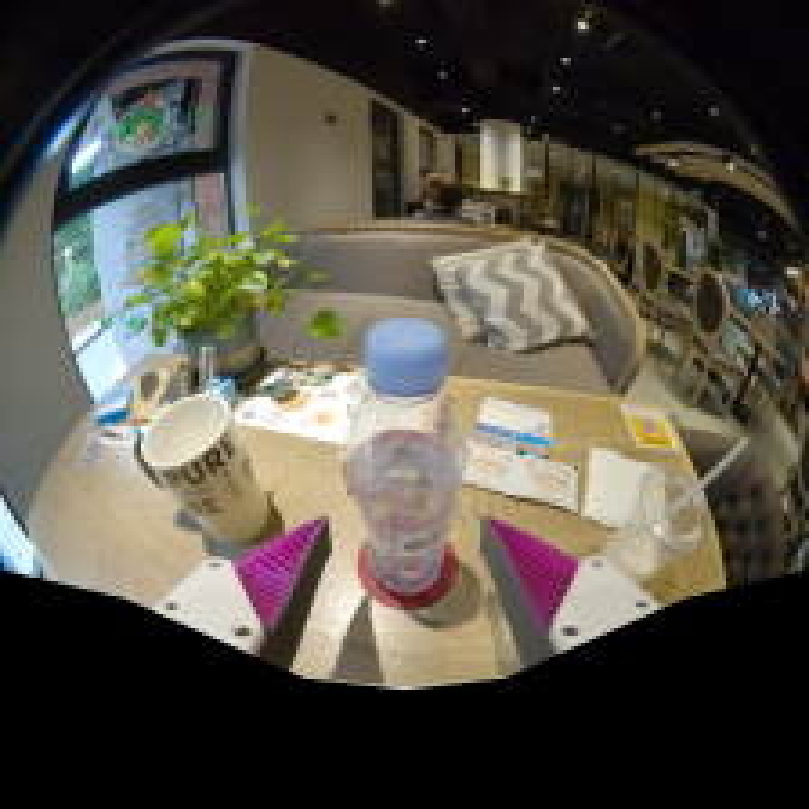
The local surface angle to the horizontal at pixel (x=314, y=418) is 1°.
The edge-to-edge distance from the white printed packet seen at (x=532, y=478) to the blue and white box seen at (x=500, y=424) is 1 cm.
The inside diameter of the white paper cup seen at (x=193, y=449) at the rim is 9 cm.
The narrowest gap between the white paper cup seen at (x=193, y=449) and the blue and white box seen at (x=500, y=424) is 24 cm.
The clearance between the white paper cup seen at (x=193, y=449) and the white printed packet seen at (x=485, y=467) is 20 cm.
